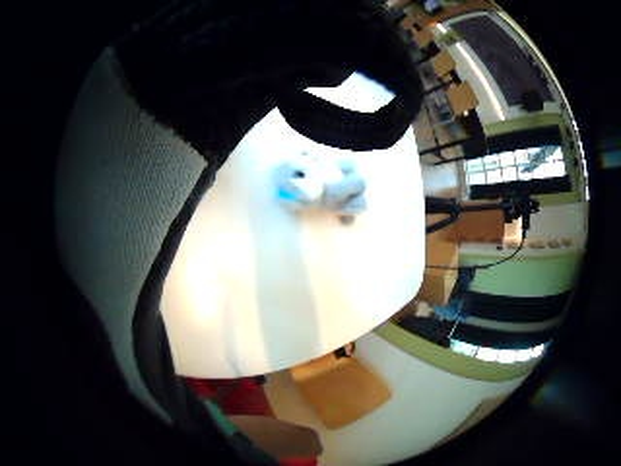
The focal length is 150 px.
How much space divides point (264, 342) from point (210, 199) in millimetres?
244

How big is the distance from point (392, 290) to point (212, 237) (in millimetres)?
443

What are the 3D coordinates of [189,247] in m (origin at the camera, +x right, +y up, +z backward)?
(-0.158, -0.029, -0.145)

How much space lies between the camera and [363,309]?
308mm

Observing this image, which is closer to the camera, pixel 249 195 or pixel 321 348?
pixel 249 195

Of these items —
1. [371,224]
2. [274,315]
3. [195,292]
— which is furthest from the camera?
[371,224]

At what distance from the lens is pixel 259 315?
0.19 metres

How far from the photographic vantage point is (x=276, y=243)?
0.670 ft

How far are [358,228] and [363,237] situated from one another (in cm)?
2.7

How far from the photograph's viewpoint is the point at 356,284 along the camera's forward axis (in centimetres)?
28.5

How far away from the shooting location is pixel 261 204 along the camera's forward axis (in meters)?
0.19

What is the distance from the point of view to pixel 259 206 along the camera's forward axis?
0.624 ft

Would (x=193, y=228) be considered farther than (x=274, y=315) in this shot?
No

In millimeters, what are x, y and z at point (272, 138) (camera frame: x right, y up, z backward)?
(-63, 127, -194)

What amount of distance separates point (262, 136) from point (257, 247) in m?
0.16

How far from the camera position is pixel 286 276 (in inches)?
8.41

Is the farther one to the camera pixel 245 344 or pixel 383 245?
pixel 383 245

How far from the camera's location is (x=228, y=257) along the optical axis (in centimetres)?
17.2

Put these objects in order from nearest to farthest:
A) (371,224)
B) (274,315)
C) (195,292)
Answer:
(195,292) < (274,315) < (371,224)

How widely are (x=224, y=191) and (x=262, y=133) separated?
4.04 inches

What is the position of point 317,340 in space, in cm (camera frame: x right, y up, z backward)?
(0.4, -24.0, -25.0)

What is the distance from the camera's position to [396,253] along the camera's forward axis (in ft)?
1.17

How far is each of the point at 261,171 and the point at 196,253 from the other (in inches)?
5.42
